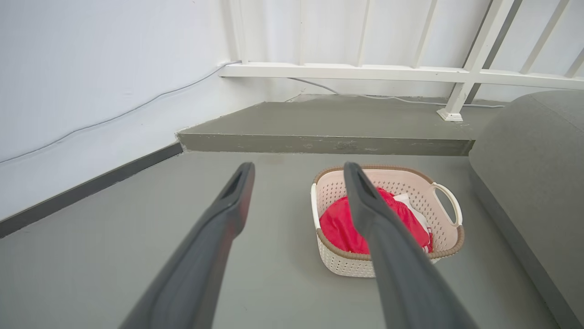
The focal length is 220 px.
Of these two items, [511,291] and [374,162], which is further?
[374,162]

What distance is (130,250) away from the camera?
0.53m

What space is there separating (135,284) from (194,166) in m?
0.38

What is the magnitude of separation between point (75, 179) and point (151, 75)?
380 mm

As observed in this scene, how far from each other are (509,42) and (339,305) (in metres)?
1.15

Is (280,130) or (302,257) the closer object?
(302,257)

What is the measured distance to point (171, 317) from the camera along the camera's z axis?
5.1cm

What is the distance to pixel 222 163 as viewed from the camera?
770 millimetres

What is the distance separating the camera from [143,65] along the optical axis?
0.60 metres

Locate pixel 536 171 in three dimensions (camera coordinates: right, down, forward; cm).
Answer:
(48.8, 3.1, 41.7)

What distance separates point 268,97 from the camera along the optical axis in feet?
3.16

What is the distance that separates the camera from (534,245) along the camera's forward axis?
1.340 ft

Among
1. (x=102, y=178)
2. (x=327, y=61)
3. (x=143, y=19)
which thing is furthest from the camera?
(x=327, y=61)

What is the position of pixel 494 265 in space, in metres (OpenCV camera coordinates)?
(0.469, 0.253, 0.489)

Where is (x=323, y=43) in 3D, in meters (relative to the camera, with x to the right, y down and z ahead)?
(0.113, -0.401, 0.784)

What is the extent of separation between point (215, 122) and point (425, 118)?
2.636ft

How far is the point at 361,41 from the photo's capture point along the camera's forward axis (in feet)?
2.28

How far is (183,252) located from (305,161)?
71.5cm

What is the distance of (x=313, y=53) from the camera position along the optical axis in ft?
2.62

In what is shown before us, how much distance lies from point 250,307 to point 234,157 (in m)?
0.48

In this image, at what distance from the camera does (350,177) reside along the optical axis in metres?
0.09

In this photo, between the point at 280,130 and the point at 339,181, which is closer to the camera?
the point at 339,181

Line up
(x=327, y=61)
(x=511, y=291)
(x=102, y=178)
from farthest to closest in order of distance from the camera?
(x=327, y=61)
(x=102, y=178)
(x=511, y=291)
